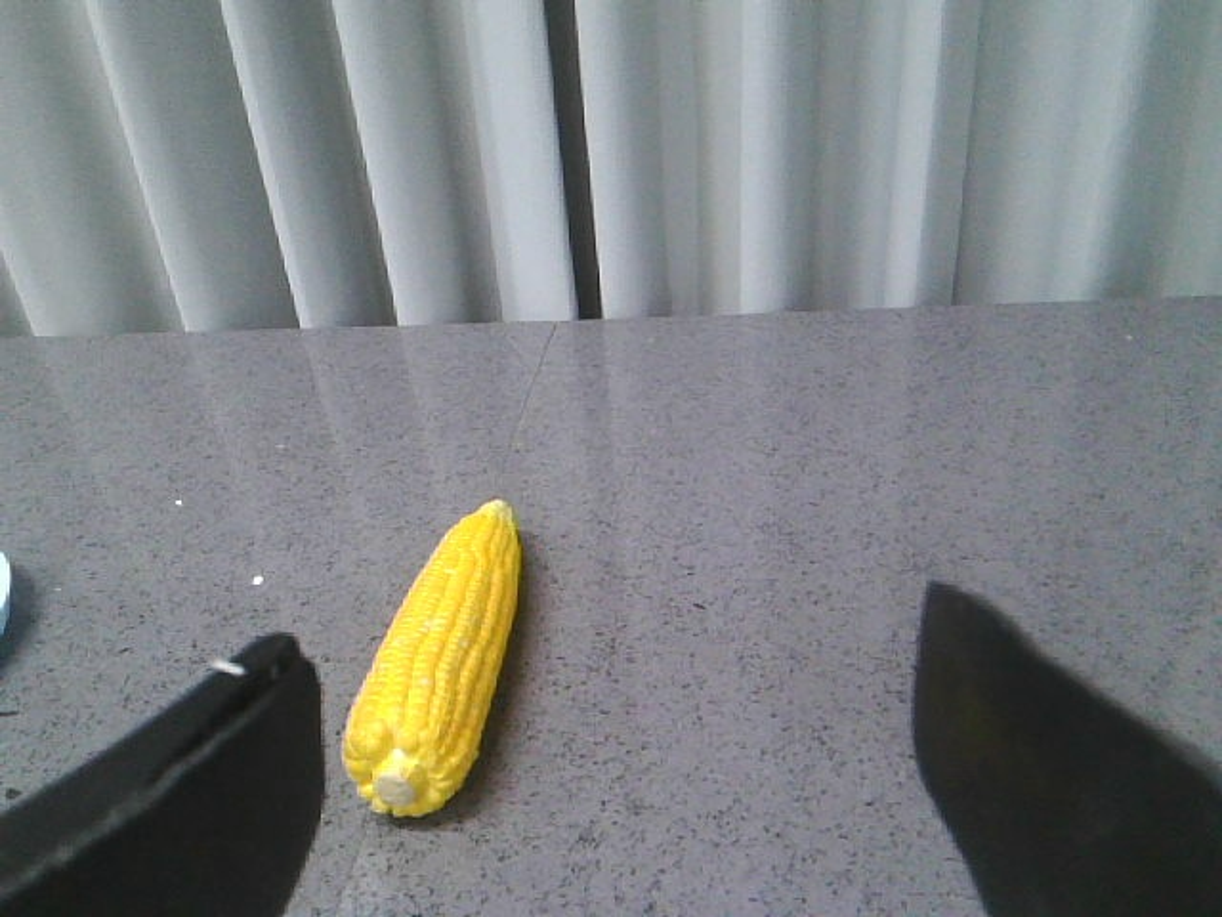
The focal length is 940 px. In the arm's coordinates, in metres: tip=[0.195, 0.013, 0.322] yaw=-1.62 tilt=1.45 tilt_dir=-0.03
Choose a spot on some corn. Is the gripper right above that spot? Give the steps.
Corn: pixel (422, 705)
Spot straight below the gripper: below the image
Error right in the image ≈ -0.089 m
Error up in the image ≈ 0.169 m
Image right, in the arm's axes = (cos(yaw), sin(yaw)) = (cos(-1.62), sin(-1.62)) = (-0.049, -0.999)
Image up, in the arm's axes = (-sin(yaw), cos(yaw)) = (0.999, -0.049)
Move = error right × image right + error up × image up = -0.089 × (-0.049, -0.999) + 0.169 × (0.999, -0.049) = (0.173, 0.081) m
New position = tip + move = (0.195, 0.013) + (0.173, 0.081) = (0.368, 0.094) m
Distance to move = √(0.173² + 0.081²) = 0.191 m
Lined up (within 0.02 m)? 0.191 ≥ 0.02, so no
